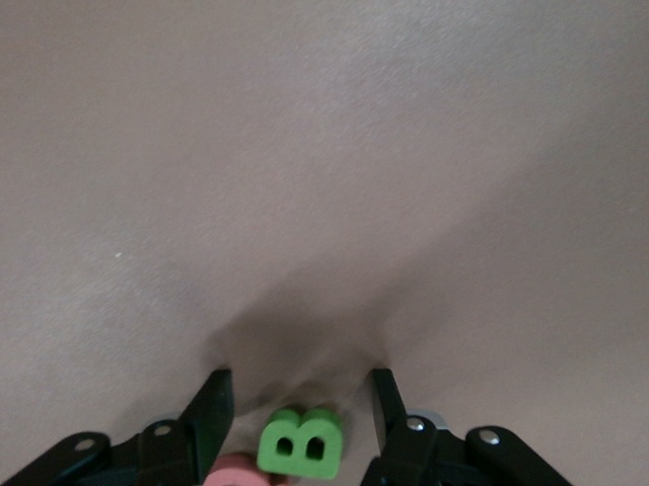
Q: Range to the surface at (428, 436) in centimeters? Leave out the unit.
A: 10.7
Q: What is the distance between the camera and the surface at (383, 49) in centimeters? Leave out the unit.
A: 13.9
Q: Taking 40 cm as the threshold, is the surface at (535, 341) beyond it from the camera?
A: No.
